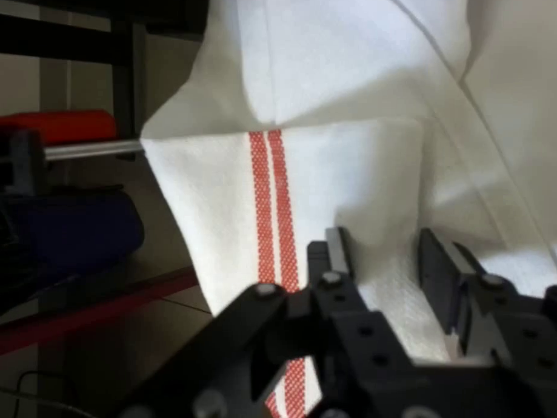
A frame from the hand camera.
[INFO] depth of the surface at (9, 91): 170 centimetres
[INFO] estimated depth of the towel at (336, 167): 17 centimetres
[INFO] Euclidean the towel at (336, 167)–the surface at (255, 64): 6 centimetres
